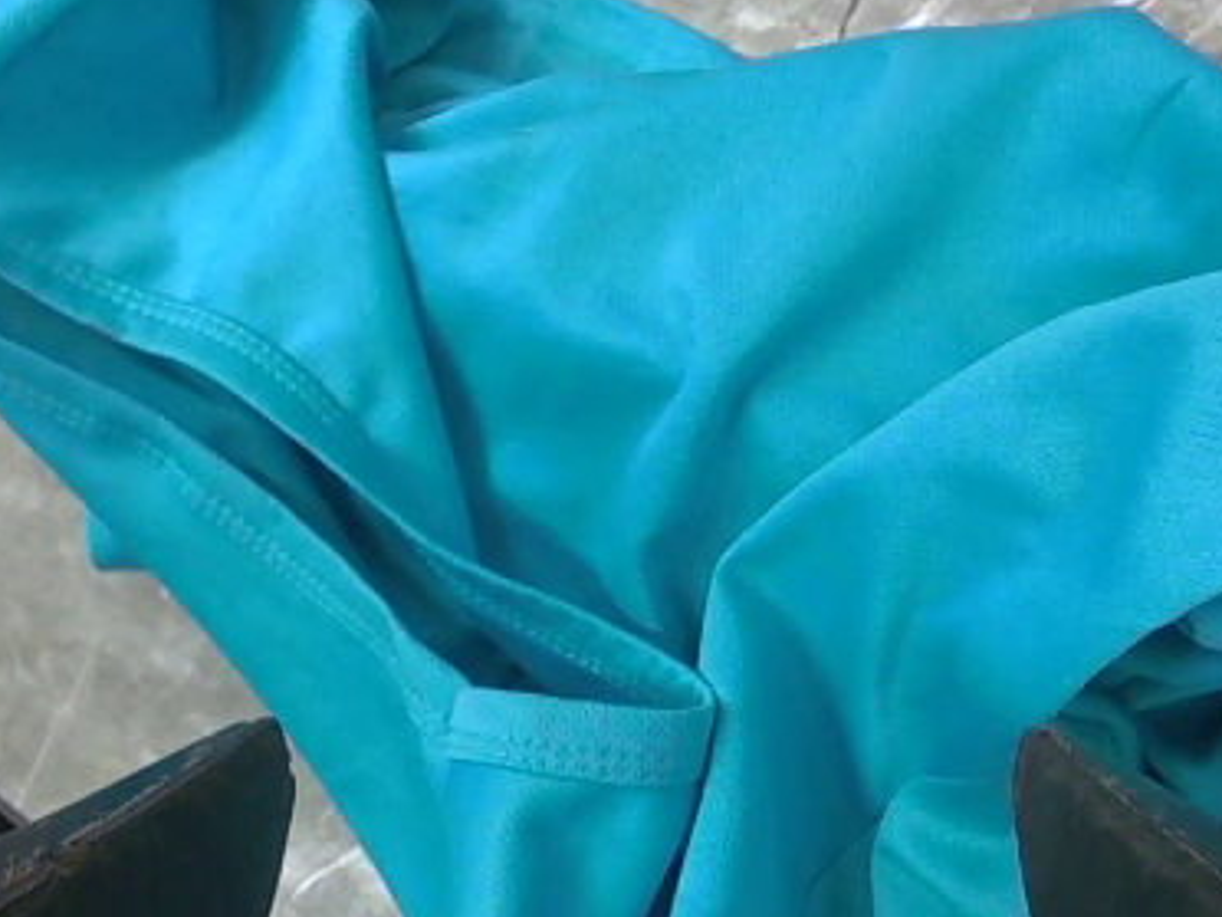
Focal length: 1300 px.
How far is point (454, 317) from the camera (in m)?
0.28
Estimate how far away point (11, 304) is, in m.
0.28
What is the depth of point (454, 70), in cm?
33.6
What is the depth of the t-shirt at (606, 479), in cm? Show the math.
True size ≈ 23.5 cm
Opposite edges: (267, 709), (1220, 65)
Apparent size = √((1220 - 267)² + (709 - 65)²) = 1150 px
Distance from the camera = focal length × true size / apparent size = 1300 × 23.5 / 1150 = 26.6 cm
